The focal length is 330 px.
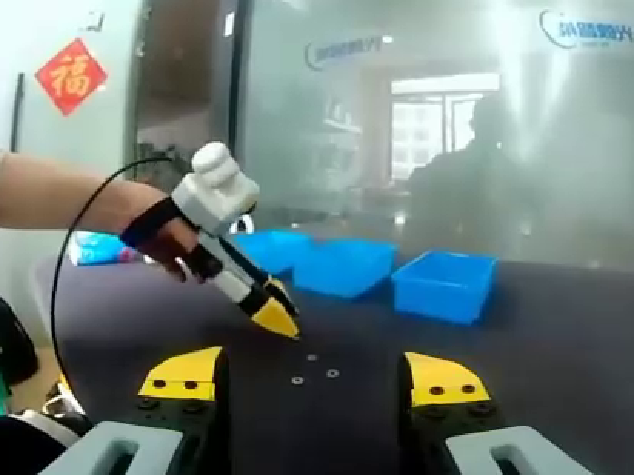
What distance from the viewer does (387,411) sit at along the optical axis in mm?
222

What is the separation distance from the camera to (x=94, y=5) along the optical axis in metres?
1.141

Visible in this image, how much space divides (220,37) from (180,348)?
1074mm

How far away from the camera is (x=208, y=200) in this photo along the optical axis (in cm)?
29.0

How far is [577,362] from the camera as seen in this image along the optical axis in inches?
9.19

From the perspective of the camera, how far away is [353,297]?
463 mm

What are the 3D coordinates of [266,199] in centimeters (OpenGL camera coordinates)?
(-15.7, 11.9, -101.1)

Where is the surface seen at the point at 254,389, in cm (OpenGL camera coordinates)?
(-5.2, -12.9, -25.0)

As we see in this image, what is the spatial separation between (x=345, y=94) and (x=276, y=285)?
61.6cm

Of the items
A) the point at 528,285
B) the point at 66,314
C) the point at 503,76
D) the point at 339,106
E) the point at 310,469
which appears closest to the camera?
the point at 310,469

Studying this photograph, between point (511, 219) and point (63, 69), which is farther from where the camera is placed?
point (63, 69)

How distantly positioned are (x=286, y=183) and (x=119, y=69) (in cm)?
134.6

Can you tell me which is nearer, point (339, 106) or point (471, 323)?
point (471, 323)

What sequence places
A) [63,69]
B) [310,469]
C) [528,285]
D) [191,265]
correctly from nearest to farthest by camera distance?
[310,469] → [191,265] → [528,285] → [63,69]

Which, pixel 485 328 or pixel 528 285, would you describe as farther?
pixel 528 285

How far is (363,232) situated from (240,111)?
0.584 m

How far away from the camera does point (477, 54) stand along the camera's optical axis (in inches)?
22.91

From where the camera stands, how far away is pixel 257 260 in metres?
0.551

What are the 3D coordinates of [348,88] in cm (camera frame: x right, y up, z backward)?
(8.3, 38.7, -78.6)

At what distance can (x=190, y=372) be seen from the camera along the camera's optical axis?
0.298 ft

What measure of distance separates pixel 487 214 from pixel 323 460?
24.66 inches

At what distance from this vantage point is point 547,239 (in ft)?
1.881

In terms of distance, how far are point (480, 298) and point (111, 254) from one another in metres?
0.652
